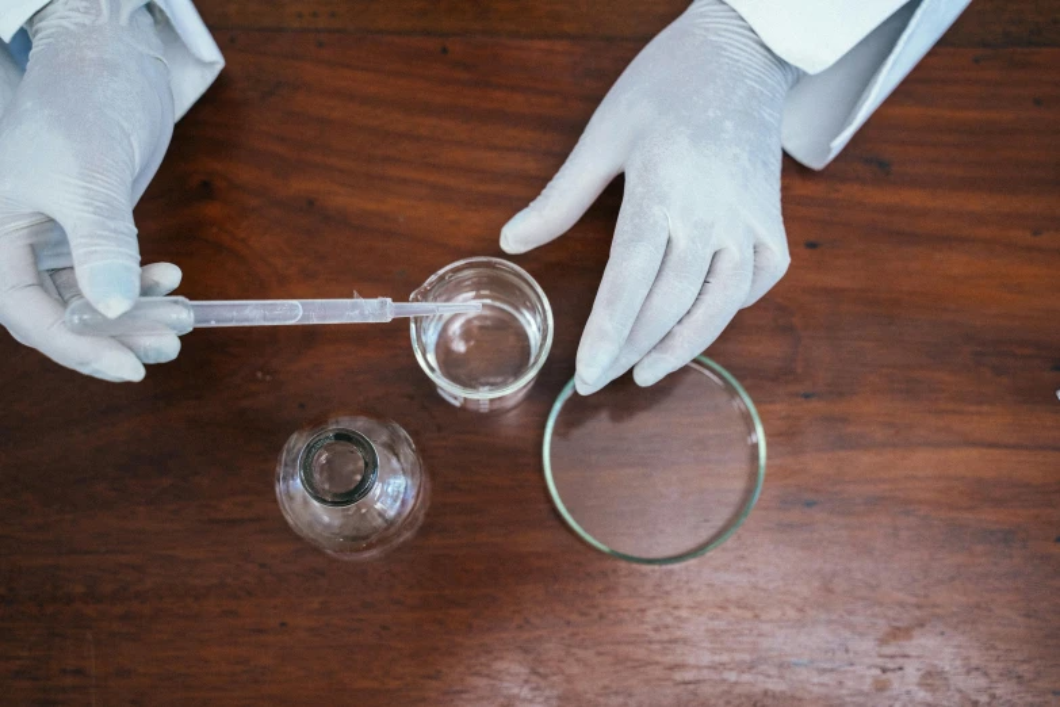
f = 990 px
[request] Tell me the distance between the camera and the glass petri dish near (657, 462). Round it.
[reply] 0.39 meters
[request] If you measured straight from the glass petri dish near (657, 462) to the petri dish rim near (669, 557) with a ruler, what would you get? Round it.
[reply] 0.04 meters
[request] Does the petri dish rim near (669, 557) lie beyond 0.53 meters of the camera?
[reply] no
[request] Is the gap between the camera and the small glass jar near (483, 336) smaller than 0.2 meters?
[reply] no
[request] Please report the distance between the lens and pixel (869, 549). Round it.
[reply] 0.38 meters
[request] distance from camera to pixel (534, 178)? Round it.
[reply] 0.41 meters
